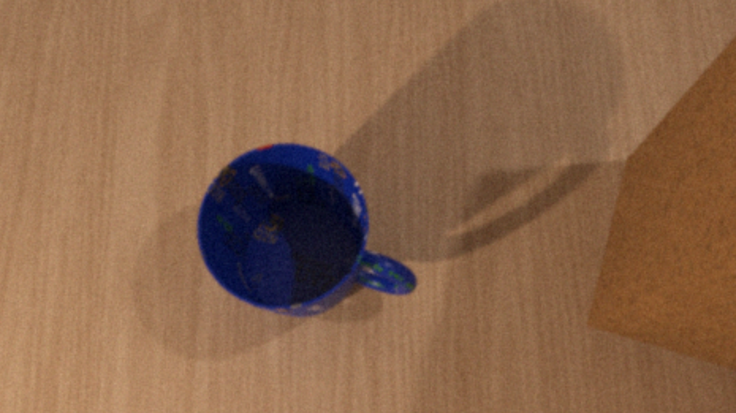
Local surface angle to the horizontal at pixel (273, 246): 0 deg
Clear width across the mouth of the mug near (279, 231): 8 cm
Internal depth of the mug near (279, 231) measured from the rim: 8 cm
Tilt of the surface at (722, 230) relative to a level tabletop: 90 deg
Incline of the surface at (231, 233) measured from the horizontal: 84 deg
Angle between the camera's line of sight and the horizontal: 74 deg
